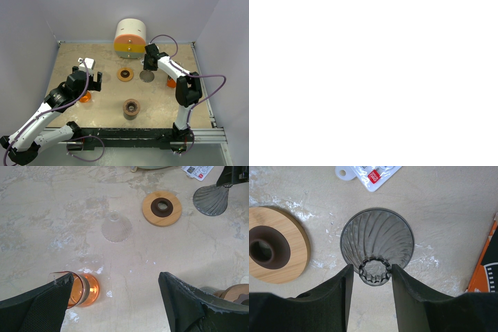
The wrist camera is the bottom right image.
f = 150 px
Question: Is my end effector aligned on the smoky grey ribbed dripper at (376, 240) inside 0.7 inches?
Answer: No

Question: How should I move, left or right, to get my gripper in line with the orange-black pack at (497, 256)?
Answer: Right

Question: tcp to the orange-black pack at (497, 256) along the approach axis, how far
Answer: 1.3 inches

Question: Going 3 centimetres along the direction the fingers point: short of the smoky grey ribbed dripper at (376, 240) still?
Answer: Yes

